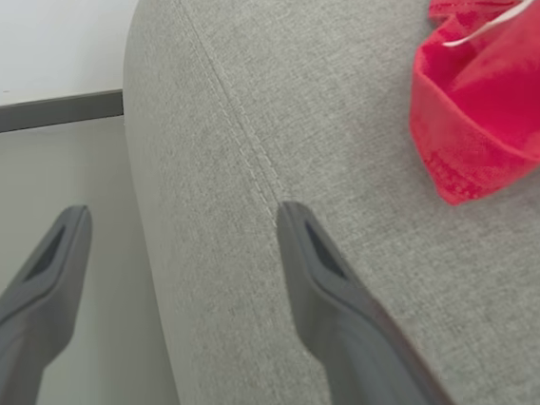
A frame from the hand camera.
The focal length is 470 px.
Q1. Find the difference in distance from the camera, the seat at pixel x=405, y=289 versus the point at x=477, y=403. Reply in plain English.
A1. Roughly 2.1cm.

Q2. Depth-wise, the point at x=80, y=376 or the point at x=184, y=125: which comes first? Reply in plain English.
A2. Pretty sure it's the point at x=184, y=125.

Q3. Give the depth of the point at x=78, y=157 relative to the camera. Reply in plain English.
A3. It's roughly 66.1cm from the lens.

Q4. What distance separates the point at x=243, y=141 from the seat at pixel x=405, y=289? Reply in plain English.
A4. 9.4cm

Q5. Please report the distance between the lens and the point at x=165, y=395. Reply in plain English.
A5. About 45.3cm.

